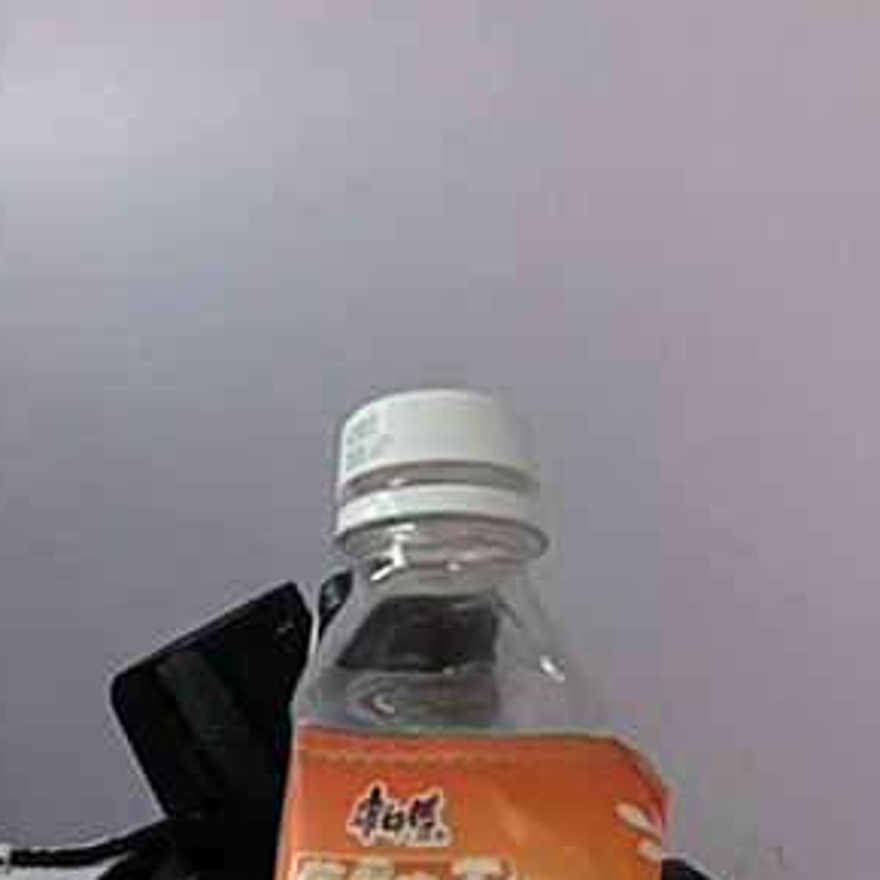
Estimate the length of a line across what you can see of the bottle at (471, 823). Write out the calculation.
Actual size ≈ 3.6 cm
Edges: (287, 804), (659, 843)
Size in pixels = √((659 − 287)² + (843 − 804)²) = 374 px
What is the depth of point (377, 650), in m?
0.120
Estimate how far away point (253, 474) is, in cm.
55.6
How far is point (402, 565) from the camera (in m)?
0.138
